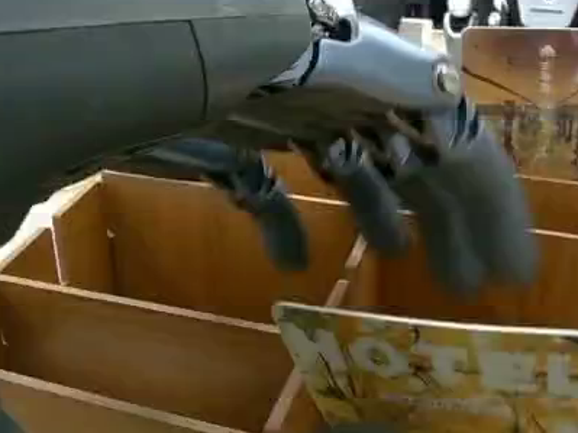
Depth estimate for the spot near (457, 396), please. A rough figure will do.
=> 4 in
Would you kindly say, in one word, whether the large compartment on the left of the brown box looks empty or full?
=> Empty
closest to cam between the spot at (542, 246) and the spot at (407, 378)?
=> the spot at (407, 378)
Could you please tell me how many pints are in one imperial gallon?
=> There are eight imperial pints in one imperial gallon.
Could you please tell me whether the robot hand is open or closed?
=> It looks open
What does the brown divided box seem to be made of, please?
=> Wood or plywood
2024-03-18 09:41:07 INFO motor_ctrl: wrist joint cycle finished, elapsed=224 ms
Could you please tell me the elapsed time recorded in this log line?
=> The elapsed time recorded is 224 ms.
